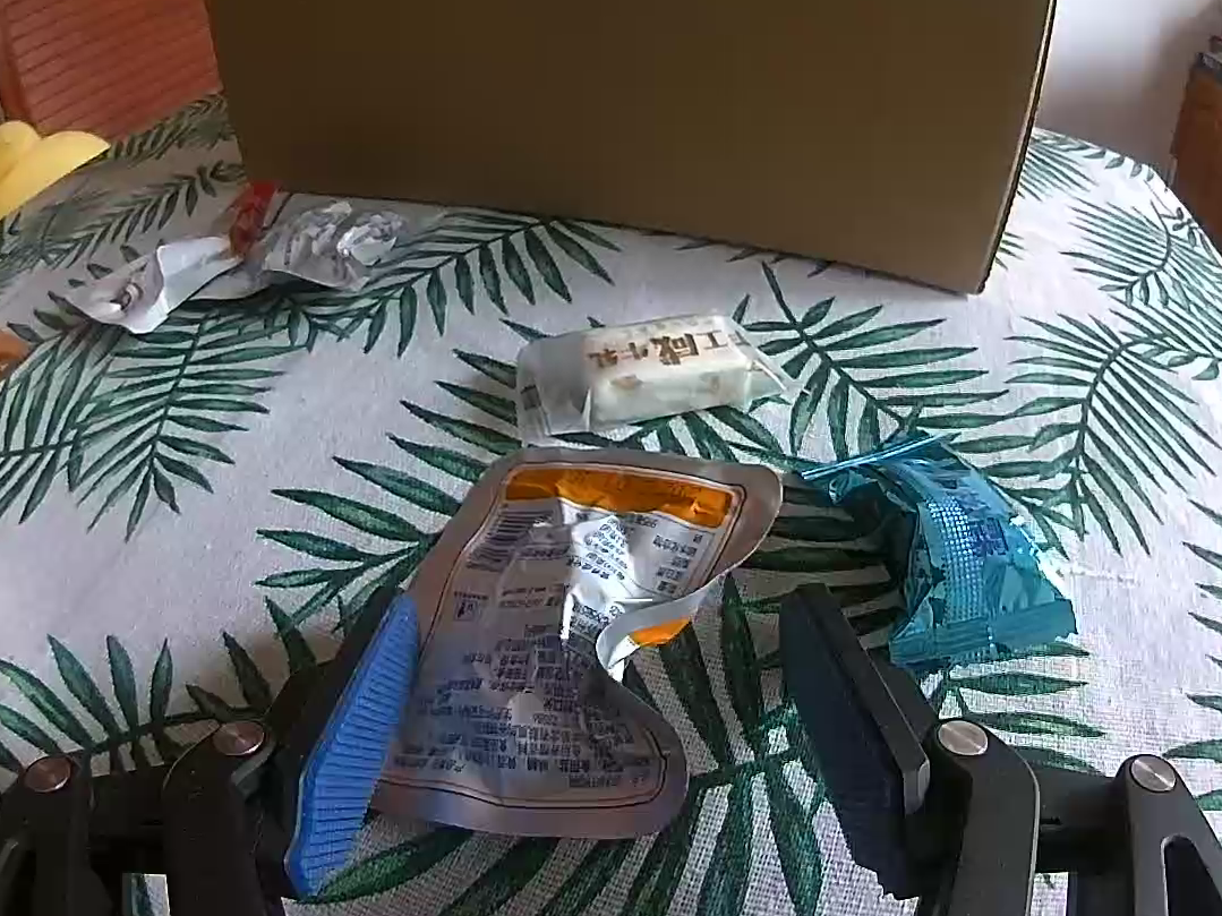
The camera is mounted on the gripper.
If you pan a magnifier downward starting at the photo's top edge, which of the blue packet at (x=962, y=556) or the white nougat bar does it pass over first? the white nougat bar
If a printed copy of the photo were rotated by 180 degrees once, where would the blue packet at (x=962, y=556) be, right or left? left
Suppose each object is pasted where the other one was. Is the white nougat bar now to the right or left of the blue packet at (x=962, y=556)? right
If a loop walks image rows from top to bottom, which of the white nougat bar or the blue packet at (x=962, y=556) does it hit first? the white nougat bar
